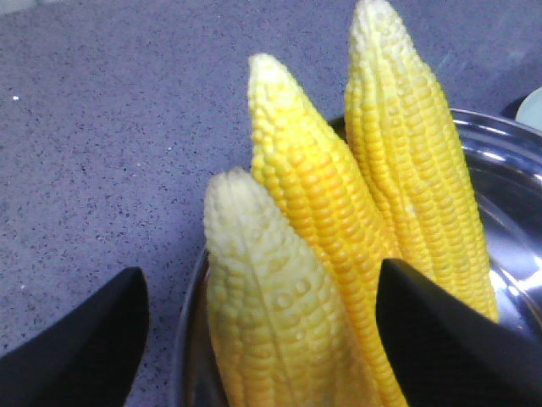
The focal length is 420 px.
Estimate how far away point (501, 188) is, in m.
0.228
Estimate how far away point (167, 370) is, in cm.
25.9
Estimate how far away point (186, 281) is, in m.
0.288
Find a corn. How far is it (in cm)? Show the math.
Location: (284, 345)
Edge pixels: (208, 316), (332, 279)
Size in pixels = √((332 − 208)² + (316 − 279)²) = 129 px
Real size ≈ 4.0 cm
Depth = focal length × real size ÷ size in pixels = 420 × 4.0 ÷ 129 = 13.0 cm
